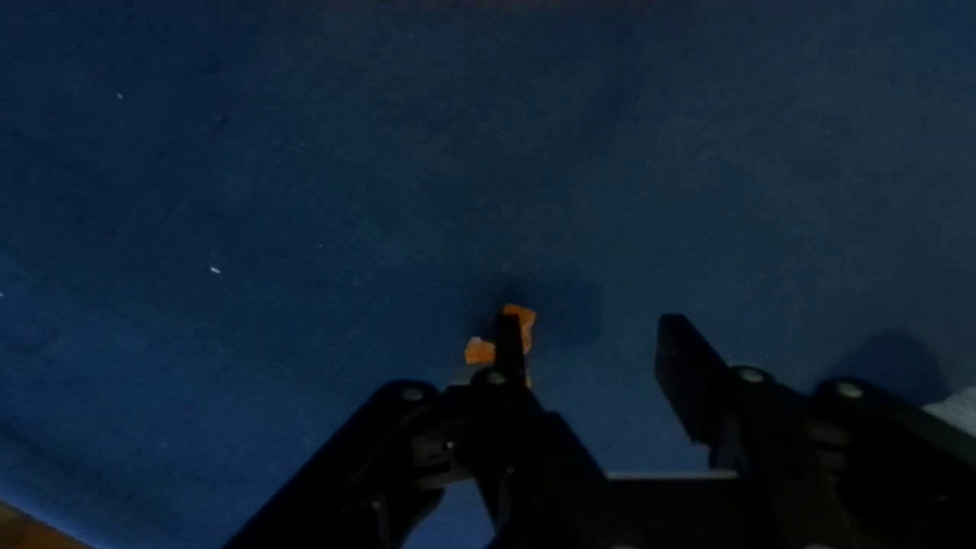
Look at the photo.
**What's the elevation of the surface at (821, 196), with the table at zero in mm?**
0 mm

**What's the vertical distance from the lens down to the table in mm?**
180 mm

